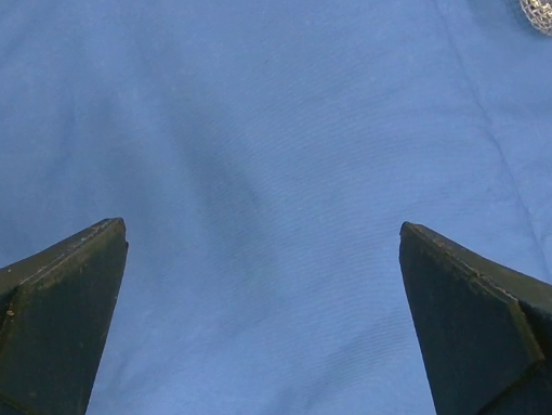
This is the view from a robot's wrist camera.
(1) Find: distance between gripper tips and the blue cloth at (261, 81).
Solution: 0.145 m in a straight line.
